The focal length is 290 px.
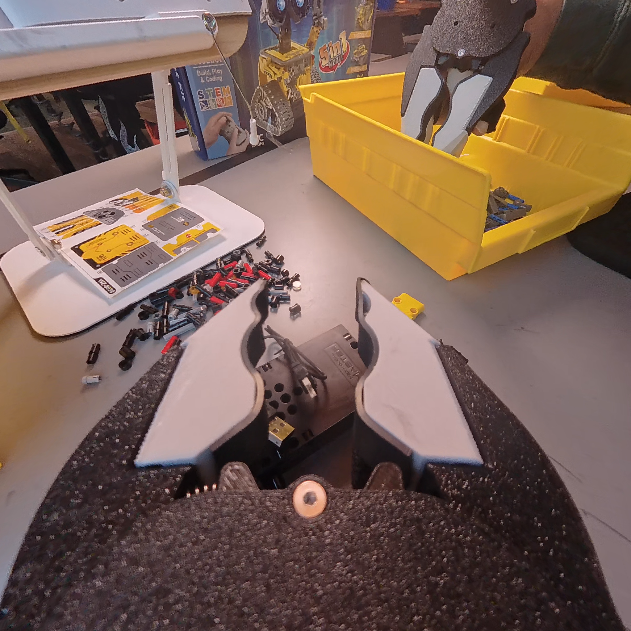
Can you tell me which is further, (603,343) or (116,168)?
(116,168)

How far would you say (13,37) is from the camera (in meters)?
0.147

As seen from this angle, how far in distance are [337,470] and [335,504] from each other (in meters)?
0.127

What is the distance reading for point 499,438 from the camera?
0.218ft

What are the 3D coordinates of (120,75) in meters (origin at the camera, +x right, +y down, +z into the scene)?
(-0.135, -0.167, 0.203)

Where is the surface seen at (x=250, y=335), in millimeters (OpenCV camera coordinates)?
(-22, 7, 99)

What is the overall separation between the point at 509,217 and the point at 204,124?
0.423 meters

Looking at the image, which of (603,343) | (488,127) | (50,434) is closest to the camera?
(50,434)

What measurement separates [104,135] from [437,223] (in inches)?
105.83

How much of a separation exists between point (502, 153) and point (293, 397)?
0.398 metres

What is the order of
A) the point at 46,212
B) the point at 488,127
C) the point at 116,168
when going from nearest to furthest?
1. the point at 488,127
2. the point at 46,212
3. the point at 116,168

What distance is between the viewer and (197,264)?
285mm

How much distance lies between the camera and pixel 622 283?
0.874 ft

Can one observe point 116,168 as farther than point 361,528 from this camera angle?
Yes

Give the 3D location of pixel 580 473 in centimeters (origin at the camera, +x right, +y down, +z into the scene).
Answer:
(14.9, 8.9, 16.3)

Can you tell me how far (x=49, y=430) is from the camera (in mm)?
183

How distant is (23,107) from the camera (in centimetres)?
133.2

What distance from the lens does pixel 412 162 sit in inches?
9.55

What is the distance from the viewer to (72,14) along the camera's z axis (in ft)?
0.555

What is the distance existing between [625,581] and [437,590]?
0.576 ft

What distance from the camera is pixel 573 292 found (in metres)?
0.259

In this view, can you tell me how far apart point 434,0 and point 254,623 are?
5247 mm

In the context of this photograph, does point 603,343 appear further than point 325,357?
Yes
